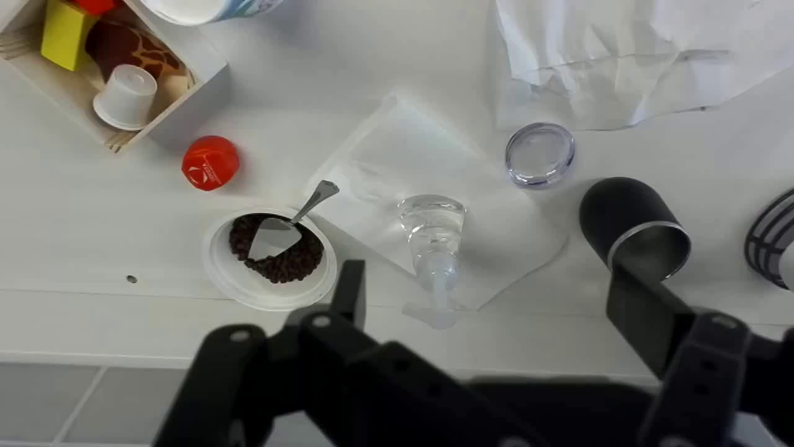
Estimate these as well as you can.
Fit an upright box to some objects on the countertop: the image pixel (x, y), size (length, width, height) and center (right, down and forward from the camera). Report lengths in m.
red coffee capsule: [210, 162]; [0.048, 0.040, 0.050]; [-0.196, -0.069, 0.490] m

